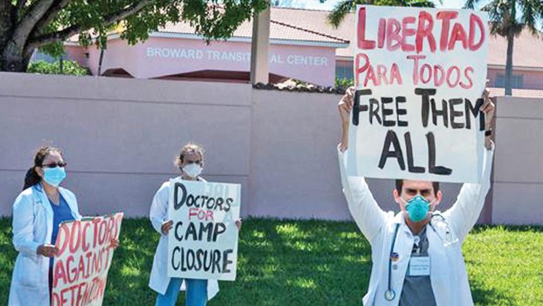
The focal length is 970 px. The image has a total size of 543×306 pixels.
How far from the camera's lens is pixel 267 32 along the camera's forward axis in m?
17.1

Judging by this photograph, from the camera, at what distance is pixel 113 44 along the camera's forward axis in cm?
3788

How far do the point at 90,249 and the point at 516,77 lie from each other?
1891 inches

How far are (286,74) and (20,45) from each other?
22118 mm

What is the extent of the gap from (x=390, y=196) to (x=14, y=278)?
1014 centimetres

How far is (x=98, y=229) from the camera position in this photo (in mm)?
6840

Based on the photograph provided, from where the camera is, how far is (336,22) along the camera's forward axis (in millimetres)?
42469

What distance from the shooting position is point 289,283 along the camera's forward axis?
10.2 metres

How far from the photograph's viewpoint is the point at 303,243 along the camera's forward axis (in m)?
12.8

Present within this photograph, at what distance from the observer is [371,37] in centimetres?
514

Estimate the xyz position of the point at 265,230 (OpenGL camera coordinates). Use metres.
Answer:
(-0.08, -1.09, -13.63)

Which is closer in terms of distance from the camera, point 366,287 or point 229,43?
point 366,287

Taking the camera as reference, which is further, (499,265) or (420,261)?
(499,265)

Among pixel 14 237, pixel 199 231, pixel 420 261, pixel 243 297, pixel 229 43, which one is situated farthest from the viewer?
pixel 229 43

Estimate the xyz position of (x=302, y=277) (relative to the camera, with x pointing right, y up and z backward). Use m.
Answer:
(0.34, -1.35, -10.56)

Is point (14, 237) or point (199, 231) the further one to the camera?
point (199, 231)

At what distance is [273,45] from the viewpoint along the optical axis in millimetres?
37156

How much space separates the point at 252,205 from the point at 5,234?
430cm

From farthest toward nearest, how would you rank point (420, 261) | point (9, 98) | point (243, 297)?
point (9, 98)
point (243, 297)
point (420, 261)

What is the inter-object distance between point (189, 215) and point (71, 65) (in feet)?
108

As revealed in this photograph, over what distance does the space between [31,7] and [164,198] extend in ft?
26.8

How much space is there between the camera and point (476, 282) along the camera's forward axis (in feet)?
34.9

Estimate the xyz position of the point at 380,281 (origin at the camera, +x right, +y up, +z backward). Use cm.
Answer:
(54, -63, -478)
